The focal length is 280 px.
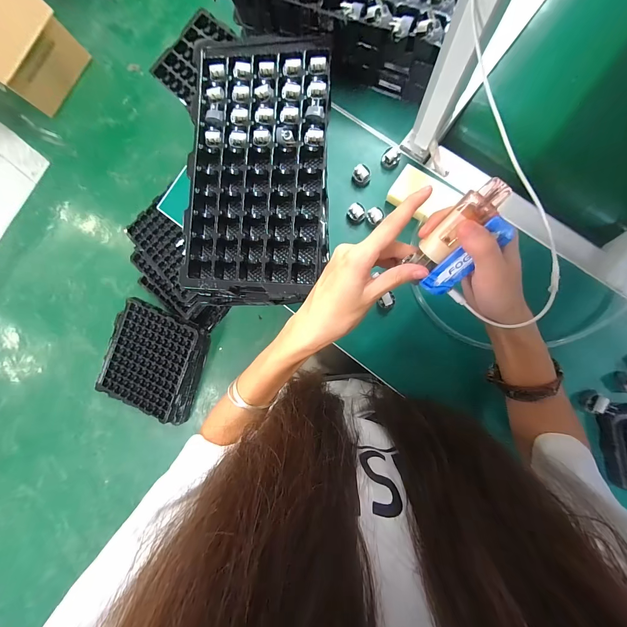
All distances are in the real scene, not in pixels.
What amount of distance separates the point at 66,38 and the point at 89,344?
4.545 feet

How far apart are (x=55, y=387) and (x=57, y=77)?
4.644ft

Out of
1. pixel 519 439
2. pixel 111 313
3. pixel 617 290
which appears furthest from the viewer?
pixel 111 313

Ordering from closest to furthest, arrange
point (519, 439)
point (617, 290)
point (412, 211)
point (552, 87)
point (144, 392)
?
point (412, 211), point (519, 439), point (617, 290), point (552, 87), point (144, 392)

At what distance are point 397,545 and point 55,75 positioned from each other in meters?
2.04

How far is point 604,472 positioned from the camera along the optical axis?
0.39 meters

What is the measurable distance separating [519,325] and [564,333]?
24.3 centimetres

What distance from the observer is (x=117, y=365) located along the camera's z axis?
117.0 centimetres

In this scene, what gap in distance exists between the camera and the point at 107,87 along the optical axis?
4.329ft

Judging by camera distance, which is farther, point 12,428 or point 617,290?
point 12,428

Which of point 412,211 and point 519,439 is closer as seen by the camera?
point 412,211

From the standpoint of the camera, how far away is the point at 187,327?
3.618 ft

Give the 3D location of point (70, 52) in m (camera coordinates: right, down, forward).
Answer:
(-1.115, -1.197, 1.278)

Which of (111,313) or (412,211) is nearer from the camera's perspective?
(412,211)

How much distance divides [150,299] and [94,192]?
629mm

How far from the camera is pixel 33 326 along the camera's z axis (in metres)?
1.33

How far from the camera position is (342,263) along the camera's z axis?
0.785 ft

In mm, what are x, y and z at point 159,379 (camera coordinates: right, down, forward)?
(-630, 269, 1139)

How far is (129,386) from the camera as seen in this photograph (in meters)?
1.16

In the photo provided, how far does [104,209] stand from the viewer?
131.8 cm

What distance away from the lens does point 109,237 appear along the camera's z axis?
4.216ft

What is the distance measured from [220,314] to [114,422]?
2.296ft

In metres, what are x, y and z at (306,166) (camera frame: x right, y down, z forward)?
(-0.010, -0.205, 0.388)
